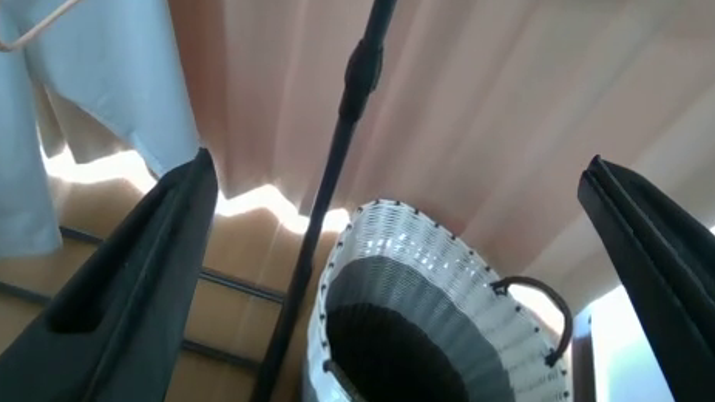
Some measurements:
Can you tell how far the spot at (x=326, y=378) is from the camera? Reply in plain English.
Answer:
The spot at (x=326, y=378) sits 641 mm from the camera.
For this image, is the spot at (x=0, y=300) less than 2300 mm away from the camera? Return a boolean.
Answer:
True
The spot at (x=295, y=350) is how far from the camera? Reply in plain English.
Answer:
From the viewpoint of this photo, the spot at (x=295, y=350) is 1060 mm away.
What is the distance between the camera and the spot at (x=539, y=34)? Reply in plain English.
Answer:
The camera is separated from the spot at (x=539, y=34) by 741 mm.
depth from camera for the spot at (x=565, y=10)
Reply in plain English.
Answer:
Judging by eye, the spot at (x=565, y=10) is 703 mm from the camera.
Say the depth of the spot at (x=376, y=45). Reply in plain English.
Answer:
The camera sees the spot at (x=376, y=45) at a depth of 451 mm.
